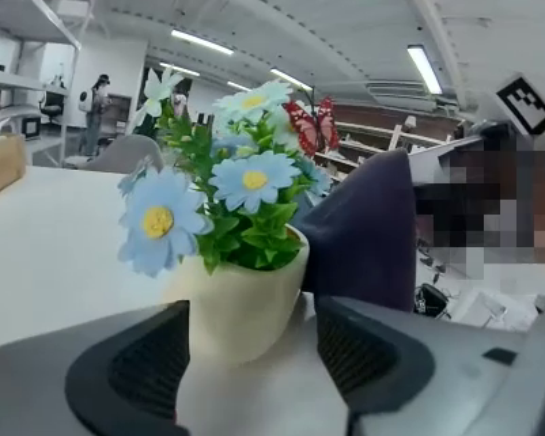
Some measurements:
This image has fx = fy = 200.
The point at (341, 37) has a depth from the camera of 247.3cm.
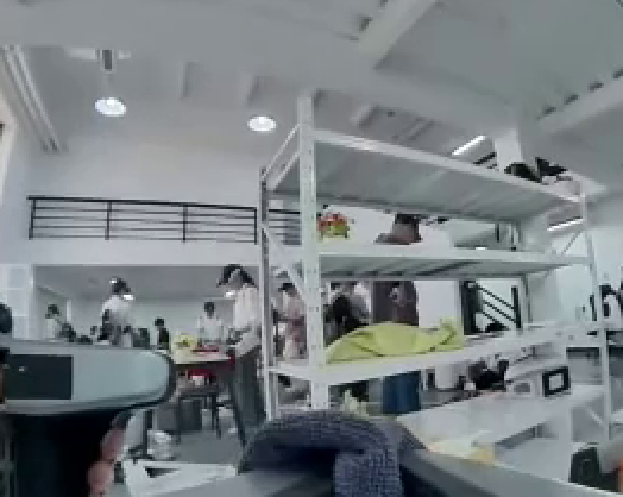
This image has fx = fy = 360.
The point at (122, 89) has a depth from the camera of 593.4cm.
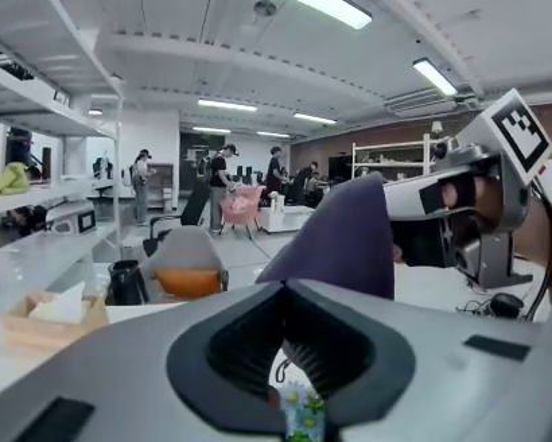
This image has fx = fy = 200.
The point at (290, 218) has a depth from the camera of 390.0cm.
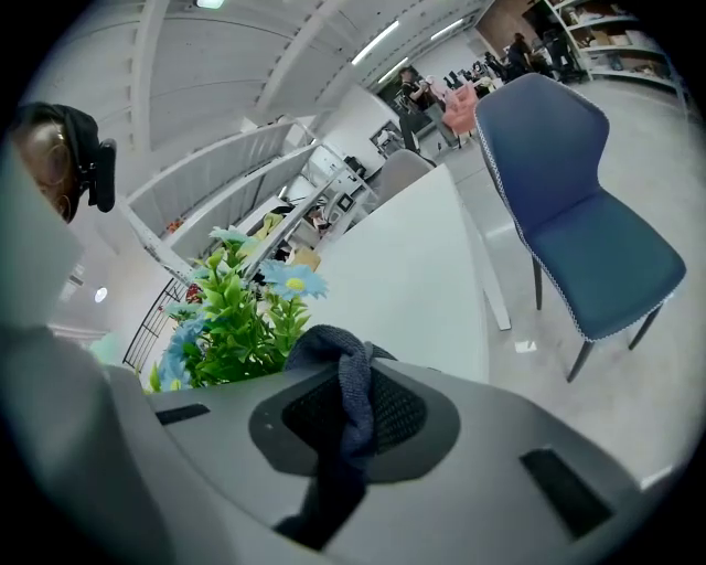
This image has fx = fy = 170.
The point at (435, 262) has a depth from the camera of 17.7cm.
